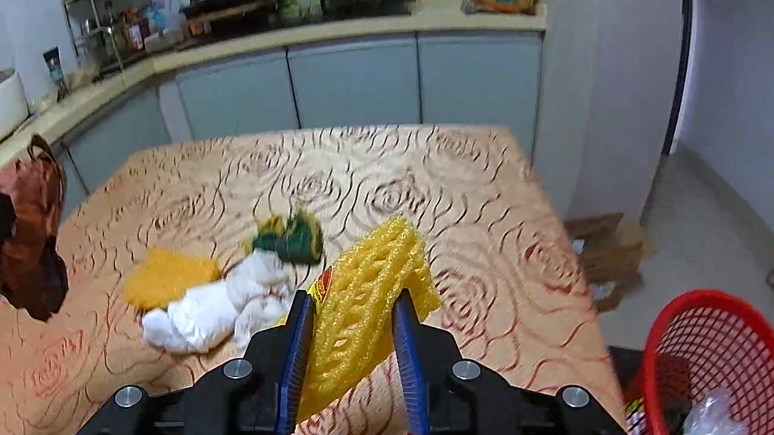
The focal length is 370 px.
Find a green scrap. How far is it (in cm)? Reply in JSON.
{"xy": [291, 236], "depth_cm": 31.5}
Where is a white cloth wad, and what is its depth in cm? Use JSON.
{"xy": [220, 310], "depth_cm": 25.3}
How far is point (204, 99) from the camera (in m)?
1.029
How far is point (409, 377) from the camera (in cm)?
8.2
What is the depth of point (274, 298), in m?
0.248
